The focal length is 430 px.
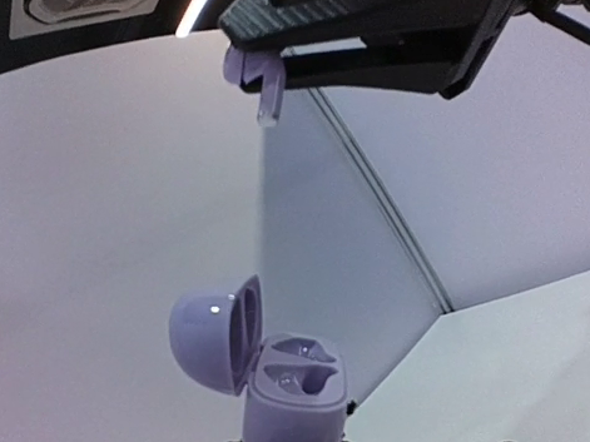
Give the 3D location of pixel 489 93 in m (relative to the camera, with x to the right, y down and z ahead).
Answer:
(0.406, -0.271, 0.811)

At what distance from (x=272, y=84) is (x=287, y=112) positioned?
0.952 metres

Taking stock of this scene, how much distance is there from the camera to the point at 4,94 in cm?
66.8

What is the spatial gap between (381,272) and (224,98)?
554 millimetres

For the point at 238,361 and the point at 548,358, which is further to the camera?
the point at 548,358

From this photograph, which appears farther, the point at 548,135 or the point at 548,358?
the point at 548,135

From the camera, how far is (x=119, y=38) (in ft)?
8.436

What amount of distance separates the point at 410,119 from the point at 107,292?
75.4cm

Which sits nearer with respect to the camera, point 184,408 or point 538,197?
point 184,408

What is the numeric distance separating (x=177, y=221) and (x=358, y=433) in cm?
51.8

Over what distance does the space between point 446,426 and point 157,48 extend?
95.7 cm

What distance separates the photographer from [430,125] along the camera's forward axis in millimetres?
939

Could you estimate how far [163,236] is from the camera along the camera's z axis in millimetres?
752

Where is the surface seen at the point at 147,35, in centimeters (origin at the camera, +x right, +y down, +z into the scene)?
(-104.0, -132.8, 273.2)

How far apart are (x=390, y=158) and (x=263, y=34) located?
0.983 m

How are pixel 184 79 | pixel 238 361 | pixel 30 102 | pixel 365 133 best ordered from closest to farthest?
pixel 238 361
pixel 30 102
pixel 184 79
pixel 365 133

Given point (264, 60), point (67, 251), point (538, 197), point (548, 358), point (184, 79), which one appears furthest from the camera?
point (184, 79)

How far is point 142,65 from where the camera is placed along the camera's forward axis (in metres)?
0.862

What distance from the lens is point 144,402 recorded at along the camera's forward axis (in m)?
0.623

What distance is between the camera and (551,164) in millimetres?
769

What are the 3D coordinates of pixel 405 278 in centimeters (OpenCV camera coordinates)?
(28.0, 14.5, 105.5)

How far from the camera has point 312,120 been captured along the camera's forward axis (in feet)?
3.555

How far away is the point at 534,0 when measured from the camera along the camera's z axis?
14.0cm
